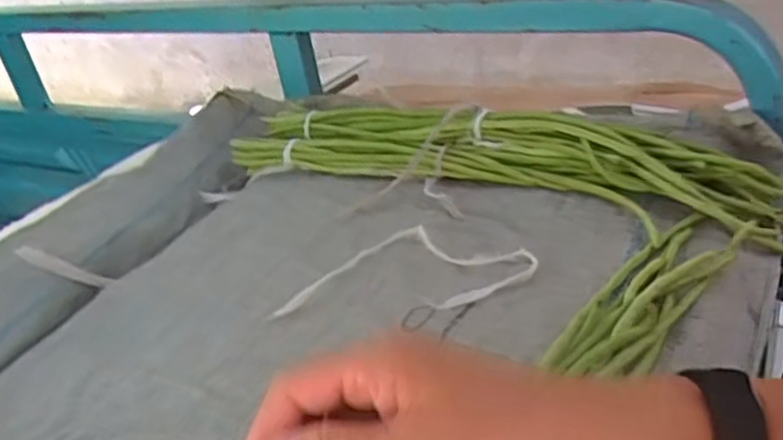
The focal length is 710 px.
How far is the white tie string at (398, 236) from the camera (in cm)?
51.2
